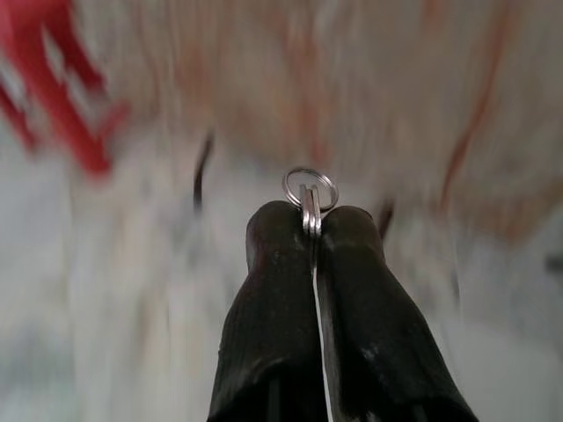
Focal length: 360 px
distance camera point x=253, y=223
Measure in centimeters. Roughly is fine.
Estimated at 9 centimeters.
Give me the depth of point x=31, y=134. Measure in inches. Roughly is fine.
42 inches, roughly.
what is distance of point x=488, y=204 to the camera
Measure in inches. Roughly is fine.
About 21 inches from the camera.
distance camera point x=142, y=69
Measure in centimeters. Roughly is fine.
I'd estimate 72 centimeters.
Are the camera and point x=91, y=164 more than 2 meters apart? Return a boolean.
False
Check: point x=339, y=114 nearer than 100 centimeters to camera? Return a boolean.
True
